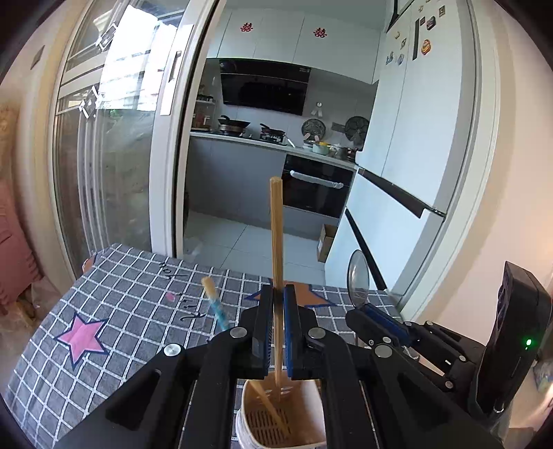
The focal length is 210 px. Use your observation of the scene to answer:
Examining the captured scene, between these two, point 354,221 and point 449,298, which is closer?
point 449,298

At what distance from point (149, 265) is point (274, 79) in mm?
2020

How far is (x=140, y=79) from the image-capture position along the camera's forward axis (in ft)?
1.018

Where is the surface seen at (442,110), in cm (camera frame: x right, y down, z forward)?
(45.9, -35.3, 38.5)

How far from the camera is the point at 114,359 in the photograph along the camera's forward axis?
0.211 m

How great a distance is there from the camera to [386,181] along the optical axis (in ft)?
2.515

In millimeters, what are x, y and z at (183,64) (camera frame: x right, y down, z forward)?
(-193, -347, 294)

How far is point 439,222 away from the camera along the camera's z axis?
0.449 metres

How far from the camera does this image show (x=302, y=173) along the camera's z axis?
68.61 inches

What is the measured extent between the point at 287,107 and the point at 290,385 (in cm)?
227.6

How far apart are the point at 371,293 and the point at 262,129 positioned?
1.807 meters

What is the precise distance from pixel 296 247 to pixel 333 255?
1.551ft

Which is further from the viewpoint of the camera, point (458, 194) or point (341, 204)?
point (341, 204)

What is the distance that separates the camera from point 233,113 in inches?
78.99

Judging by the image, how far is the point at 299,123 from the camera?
1996 millimetres

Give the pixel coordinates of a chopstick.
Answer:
(275, 234)

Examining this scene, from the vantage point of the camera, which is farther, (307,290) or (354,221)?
(354,221)

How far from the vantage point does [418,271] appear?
1.697 ft

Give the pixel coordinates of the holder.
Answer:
(252, 428)
